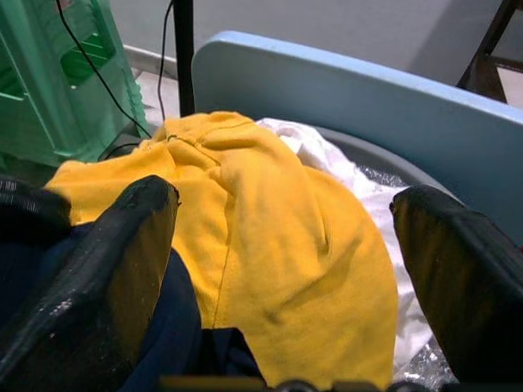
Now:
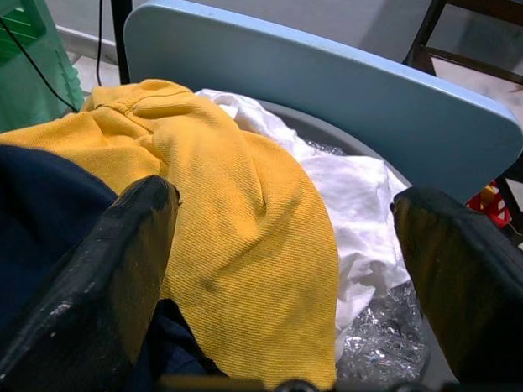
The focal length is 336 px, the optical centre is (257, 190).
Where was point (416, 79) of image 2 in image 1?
[483, 107]
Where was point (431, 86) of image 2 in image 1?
[499, 115]
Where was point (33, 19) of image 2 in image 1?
[106, 42]
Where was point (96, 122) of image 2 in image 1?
[170, 153]
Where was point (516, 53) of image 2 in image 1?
out of view
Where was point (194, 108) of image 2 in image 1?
[258, 142]
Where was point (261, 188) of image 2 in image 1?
[323, 226]
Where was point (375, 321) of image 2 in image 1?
[434, 358]
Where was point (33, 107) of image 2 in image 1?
[102, 121]
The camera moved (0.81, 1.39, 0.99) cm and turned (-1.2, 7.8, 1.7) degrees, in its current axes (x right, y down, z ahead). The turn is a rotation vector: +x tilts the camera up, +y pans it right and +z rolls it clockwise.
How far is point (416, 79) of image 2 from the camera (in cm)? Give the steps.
In image 1: (483, 107)
Lens distortion: small
Corrected for the turn = (483, 107) rotated by (1.2, -7.8, -1.7) degrees = (420, 101)
Parallax in y = 101 - 79 = 22 px
Pixels from centre = 101 - 190 = -89 px
Depth = (focal length · move down - pixels from centre · move ahead) / parallax = (336 · 1.39 - (-89) · 0.99) / 22 = (467.04 - (-88.11)) / 22 = 555.15 / 22 = 25.2 cm
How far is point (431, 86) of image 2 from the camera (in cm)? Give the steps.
In image 1: (499, 115)
Lens distortion: small
Corrected for the turn = (499, 115) rotated by (1.2, -7.8, -1.7) degrees = (434, 108)
Parallax in y = 108 - 86 = 22 px
Pixels from centre = 108 - 190 = -82 px
Depth = (focal length · move down - pixels from centre · move ahead) / parallax = (336 · 1.39 - (-82) · 0.99) / 22 = (467.04 - (-81.18)) / 22 = 548.22 / 22 = 24.9 cm
